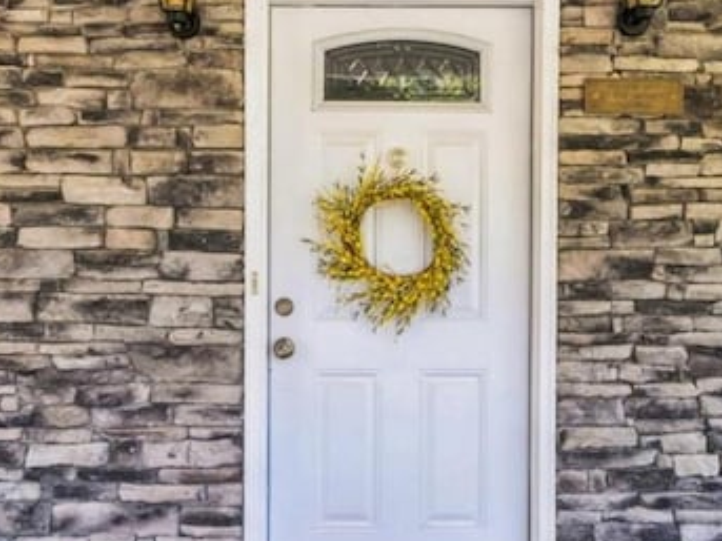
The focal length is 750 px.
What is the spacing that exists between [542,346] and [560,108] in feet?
2.65

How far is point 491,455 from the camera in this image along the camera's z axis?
2697mm

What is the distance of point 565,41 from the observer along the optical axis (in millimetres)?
2461

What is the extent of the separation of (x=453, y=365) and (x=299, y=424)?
577mm

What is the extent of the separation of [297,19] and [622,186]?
125cm

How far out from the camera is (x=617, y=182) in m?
2.50

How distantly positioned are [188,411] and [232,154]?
88cm

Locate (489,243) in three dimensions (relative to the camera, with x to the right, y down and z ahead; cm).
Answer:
(45, -10, 262)

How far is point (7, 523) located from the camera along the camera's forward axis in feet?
8.77

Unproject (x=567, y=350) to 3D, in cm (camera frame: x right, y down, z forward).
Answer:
(70, 27, 256)

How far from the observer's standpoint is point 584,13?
8.04 ft

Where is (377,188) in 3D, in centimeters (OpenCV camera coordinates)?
(6, -28, 258)

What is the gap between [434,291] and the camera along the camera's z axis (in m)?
2.58

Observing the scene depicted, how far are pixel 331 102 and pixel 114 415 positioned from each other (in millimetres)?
1299

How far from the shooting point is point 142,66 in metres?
2.54

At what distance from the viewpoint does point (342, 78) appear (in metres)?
2.60

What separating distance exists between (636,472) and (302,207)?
146 cm

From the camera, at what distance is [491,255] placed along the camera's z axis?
2627 mm
